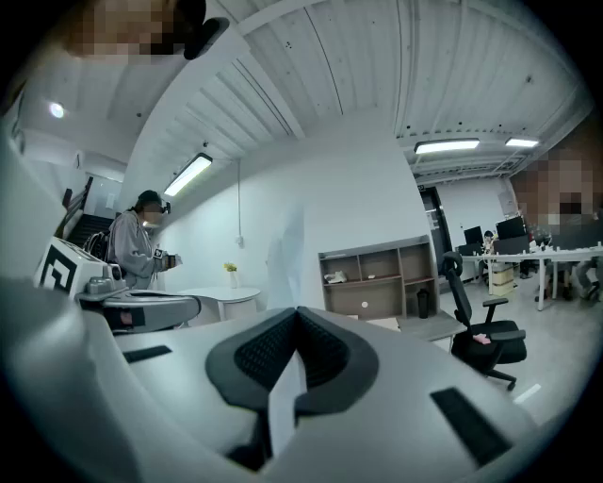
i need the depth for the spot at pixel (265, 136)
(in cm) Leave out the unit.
151
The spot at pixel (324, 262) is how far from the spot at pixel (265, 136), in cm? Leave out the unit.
163
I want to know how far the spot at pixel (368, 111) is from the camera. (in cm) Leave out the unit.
115
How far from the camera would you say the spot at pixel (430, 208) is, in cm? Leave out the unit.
251
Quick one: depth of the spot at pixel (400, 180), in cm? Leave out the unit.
101
